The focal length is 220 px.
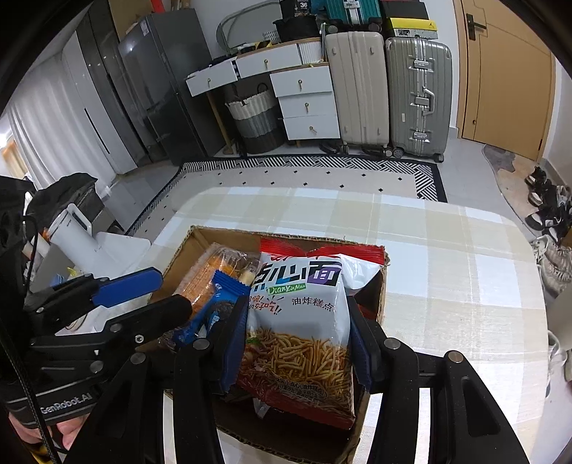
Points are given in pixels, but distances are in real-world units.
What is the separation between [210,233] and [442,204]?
1.122ft

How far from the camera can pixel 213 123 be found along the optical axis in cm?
162.9

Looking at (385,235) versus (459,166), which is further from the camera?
(459,166)

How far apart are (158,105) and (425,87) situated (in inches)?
76.34

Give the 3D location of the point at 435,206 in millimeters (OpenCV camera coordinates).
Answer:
(237, -45, 295)

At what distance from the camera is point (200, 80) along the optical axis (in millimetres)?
1174

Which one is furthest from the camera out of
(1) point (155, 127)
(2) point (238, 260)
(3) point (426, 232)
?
(1) point (155, 127)

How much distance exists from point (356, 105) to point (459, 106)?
0.950 metres

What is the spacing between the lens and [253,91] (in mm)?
1376

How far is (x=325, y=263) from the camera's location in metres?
0.110

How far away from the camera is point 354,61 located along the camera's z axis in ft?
2.818

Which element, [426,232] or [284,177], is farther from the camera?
[284,177]

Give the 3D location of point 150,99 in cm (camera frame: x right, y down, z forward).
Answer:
(-119.2, -118.3, 141.7)

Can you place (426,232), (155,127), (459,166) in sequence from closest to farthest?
(426,232), (459,166), (155,127)

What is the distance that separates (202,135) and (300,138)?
832 mm

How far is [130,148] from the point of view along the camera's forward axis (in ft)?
6.831

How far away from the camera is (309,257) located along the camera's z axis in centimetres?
11.9

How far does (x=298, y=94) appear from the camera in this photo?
1.138 meters

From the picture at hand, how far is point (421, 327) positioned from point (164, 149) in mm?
2327

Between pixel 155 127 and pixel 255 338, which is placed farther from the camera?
pixel 155 127

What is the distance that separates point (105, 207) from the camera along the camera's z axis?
1277 millimetres

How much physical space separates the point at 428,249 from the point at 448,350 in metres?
0.136

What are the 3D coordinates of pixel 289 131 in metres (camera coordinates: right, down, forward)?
(0.020, -0.666, 1.371)
